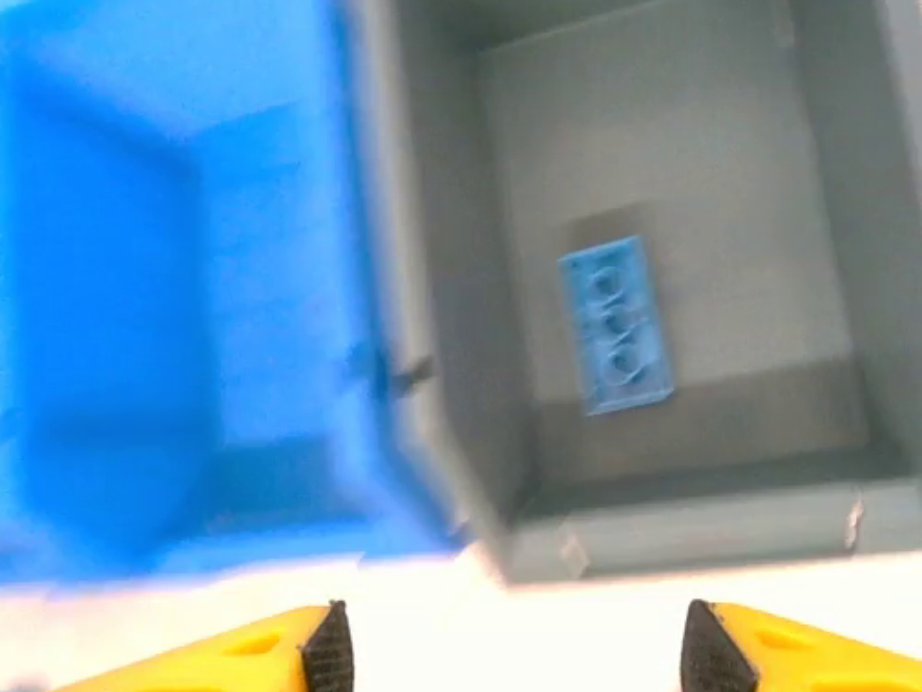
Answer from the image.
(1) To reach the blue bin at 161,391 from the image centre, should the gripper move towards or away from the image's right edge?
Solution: Away from.
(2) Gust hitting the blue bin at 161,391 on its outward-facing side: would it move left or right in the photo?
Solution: Right.
